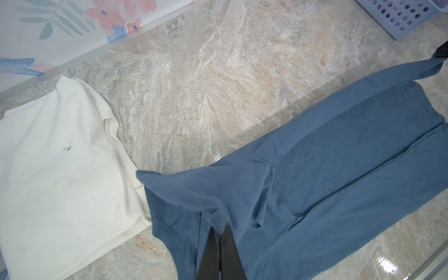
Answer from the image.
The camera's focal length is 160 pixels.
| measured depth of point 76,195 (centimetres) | 27.4 |
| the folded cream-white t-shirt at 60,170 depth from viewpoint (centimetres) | 27.8 |
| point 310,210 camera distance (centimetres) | 29.4 |
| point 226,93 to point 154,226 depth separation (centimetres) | 7.1 |
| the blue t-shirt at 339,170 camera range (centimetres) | 31.2 |
